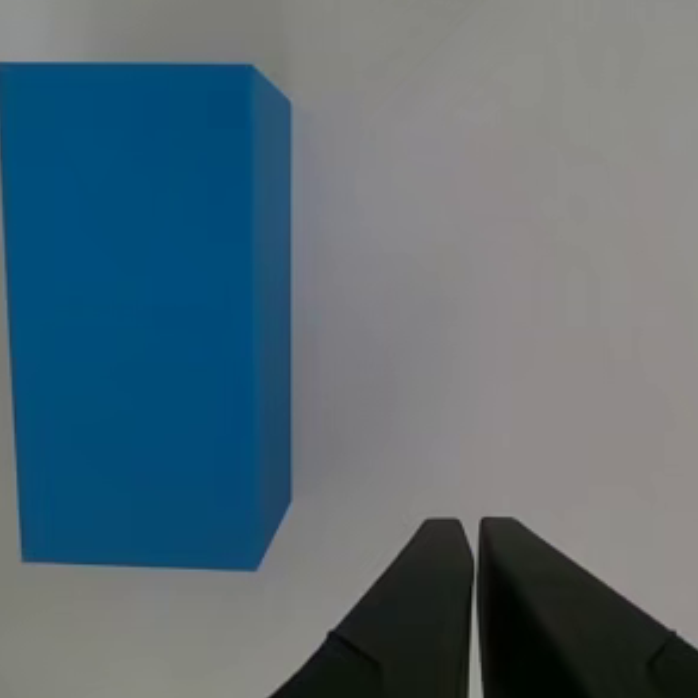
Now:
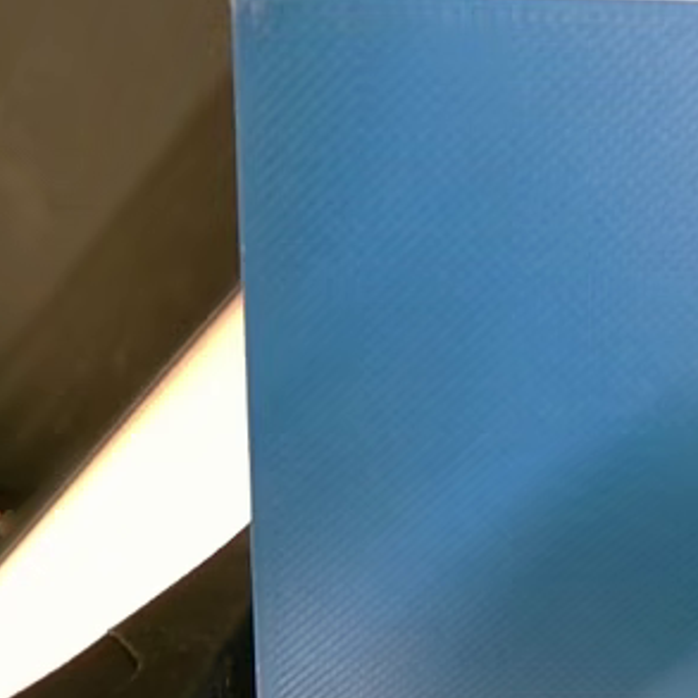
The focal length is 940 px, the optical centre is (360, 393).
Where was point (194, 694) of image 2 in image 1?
on the gripper
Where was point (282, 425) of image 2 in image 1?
moved
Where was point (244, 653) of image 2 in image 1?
on the gripper
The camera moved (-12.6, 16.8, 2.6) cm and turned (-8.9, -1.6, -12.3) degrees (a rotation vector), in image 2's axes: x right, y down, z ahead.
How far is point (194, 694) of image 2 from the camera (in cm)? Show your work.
Match in image 1: it moves with the camera, so can't triangulate
Depth by eye ≈ 6.4 cm
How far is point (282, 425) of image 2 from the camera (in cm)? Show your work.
Match in image 1: it moved, so can't triangulate
Depth by eye ≈ 6.5 cm
